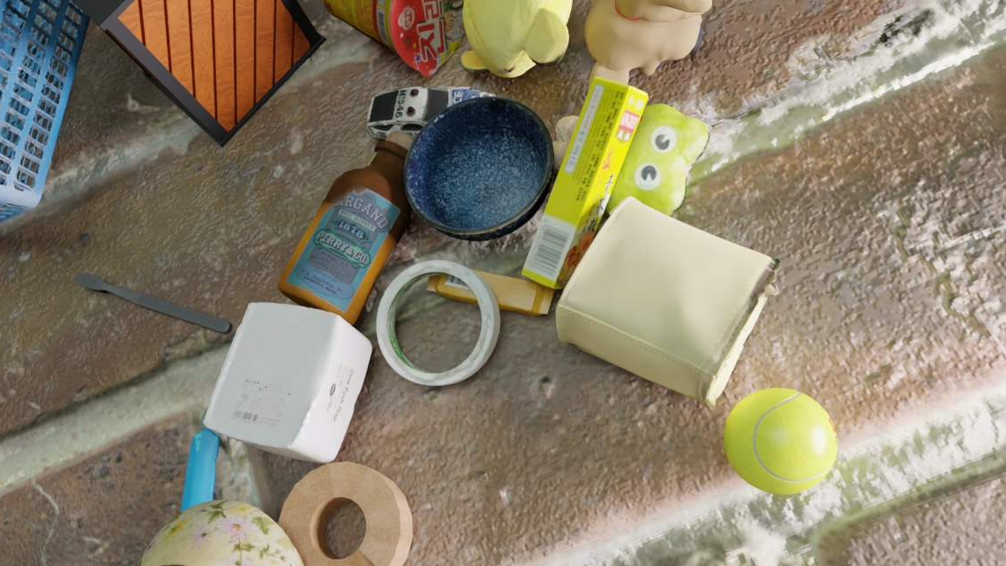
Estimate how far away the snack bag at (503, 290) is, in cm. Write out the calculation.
Opposite edges: (428, 279), (551, 301)
True span ≈ 9.5 cm
Span in pixels = √((551 − 428)² + (301 − 279)²) = 125 px
Focal length ≈ 810 px
Depth = focal length × true span / span in pixels = 810 × 9.5 / 125 = 61.6 cm
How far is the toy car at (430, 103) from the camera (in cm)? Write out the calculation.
Opposite edges: (366, 120), (495, 95)
True span ≈ 10.8 cm
Span in pixels = √((495 − 366)² + (120 − 95)²) = 131 px
Depth = focal length × true span / span in pixels = 810 × 10.8 / 131 = 66.8 cm
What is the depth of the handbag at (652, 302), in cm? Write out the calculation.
Opposite edges: (581, 258), (750, 333)
True span ≈ 12.5 cm
Span in pixels = √((750 − 581)² + (333 − 258)²) = 185 px
Depth = focal length × true span / span in pixels = 810 × 12.5 / 185 = 54.7 cm
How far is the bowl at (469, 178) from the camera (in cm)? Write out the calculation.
Opposite edges: (405, 166), (554, 166)
True span ≈ 11.5 cm
Span in pixels = 554 − 405 = 149 px
Depth = focal length × true span / span in pixels = 810 × 11.5 / 149 = 62.5 cm
